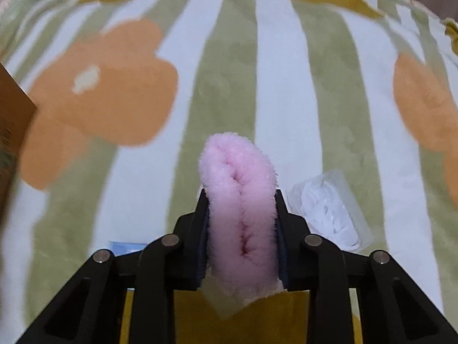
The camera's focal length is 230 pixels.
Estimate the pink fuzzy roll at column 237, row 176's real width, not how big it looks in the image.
About 29 millimetres
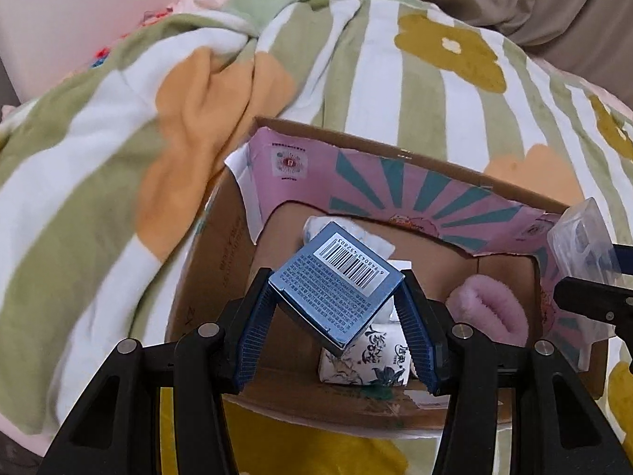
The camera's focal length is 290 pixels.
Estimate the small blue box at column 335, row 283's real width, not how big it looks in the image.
About 36 millimetres
